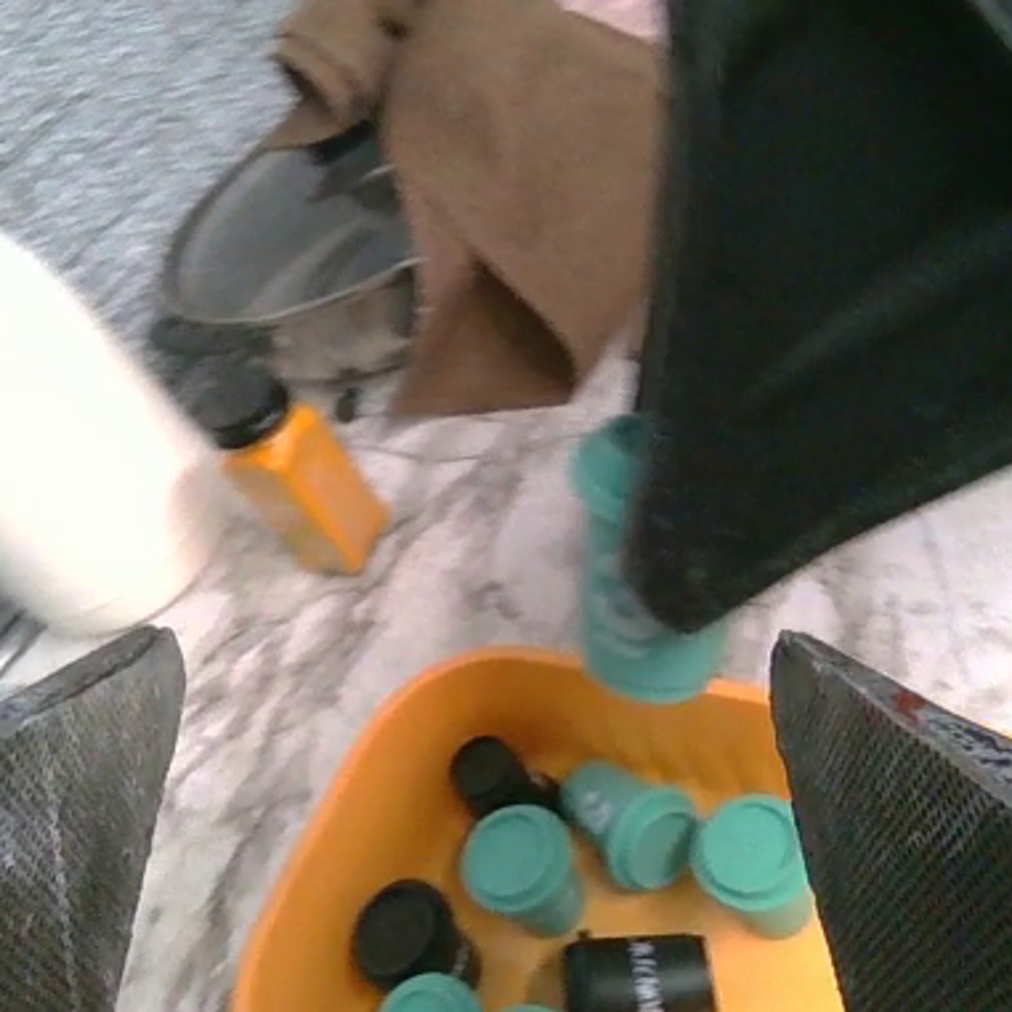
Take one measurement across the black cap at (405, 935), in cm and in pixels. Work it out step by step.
Physical size ~ 3.5 cm
Endpoints: (353, 940), (461, 930)
Size in pixels = sqrt((461 - 353)**2 + (940 - 930)**2) = 108 px
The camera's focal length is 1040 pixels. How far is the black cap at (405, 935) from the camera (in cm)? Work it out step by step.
Depth = focal length * physical size / size in pixels = 1040 * 3.5 / 108 = 33.7 cm
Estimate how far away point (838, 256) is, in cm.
12.2
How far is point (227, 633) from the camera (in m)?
0.53
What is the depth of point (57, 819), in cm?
10.8
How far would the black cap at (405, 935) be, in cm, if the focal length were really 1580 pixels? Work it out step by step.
Depth = focal length * physical size / size in pixels = 1580 * 3.5 / 108 = 51.2 cm
